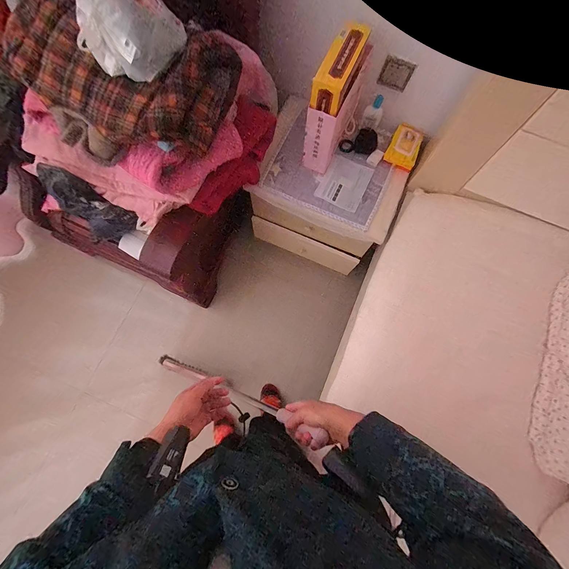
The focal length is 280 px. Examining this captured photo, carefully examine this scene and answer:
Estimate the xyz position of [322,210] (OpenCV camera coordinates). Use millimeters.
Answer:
(122, -240, 901)

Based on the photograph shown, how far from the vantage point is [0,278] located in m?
1.256

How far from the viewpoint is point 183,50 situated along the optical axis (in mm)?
592

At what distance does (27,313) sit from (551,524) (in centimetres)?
205.8

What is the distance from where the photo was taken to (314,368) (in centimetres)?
131.8

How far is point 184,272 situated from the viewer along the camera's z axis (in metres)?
1.058

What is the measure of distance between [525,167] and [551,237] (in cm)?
21.9

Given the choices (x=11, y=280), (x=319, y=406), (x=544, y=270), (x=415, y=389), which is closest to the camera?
(x=319, y=406)

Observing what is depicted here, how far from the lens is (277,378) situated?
143.8 cm

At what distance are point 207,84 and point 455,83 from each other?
724 millimetres

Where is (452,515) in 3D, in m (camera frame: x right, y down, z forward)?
(0.161, 0.221, 0.268)

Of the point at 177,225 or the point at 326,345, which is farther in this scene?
the point at 326,345

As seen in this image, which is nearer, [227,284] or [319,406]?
[319,406]

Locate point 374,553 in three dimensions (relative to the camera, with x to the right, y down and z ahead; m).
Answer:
(0.082, 0.245, 0.256)

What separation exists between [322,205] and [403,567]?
2.723 feet

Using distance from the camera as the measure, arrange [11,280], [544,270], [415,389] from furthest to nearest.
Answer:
[11,280], [544,270], [415,389]

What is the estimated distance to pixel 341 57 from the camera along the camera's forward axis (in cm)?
67.1

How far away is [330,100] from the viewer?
686mm

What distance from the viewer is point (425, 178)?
90.2cm

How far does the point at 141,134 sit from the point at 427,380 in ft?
2.977

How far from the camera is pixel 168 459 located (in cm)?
36.1

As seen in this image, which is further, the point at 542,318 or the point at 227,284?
the point at 227,284

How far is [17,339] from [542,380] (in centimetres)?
210.1
